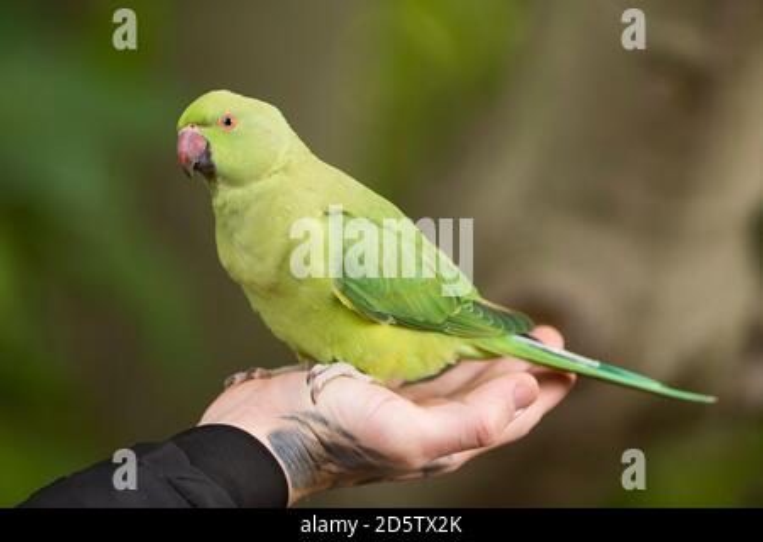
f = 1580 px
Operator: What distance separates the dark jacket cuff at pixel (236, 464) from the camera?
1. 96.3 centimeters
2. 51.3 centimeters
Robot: 1
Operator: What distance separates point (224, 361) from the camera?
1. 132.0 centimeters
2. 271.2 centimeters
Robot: 1
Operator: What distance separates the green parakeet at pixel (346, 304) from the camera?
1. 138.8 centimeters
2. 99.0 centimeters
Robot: 2
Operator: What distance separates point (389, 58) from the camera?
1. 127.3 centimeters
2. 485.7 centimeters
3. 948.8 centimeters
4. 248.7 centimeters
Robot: 1
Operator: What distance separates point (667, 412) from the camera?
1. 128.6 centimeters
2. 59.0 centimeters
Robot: 1
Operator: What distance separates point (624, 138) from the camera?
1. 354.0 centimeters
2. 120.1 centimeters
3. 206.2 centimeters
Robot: 2
